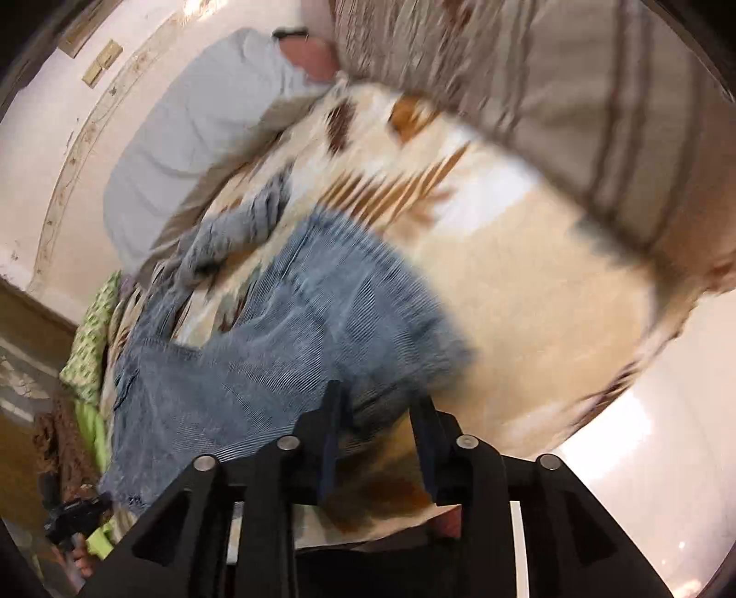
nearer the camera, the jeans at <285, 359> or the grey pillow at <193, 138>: jeans
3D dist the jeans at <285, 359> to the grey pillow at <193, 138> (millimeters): 561
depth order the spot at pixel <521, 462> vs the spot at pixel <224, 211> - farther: spot at pixel <224, 211>
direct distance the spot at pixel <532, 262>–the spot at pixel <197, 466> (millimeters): 156
